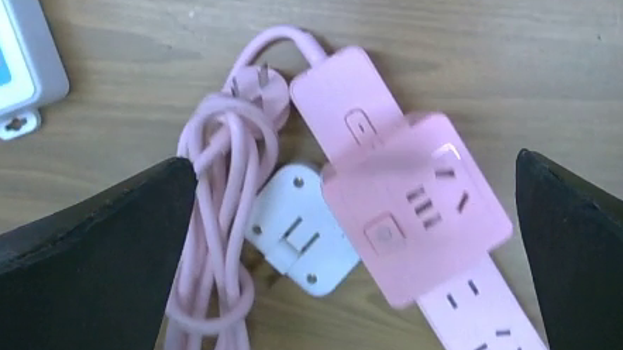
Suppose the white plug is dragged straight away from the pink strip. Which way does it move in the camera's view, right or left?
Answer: left
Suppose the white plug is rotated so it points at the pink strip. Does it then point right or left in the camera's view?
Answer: right
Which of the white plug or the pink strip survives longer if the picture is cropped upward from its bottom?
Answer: the white plug
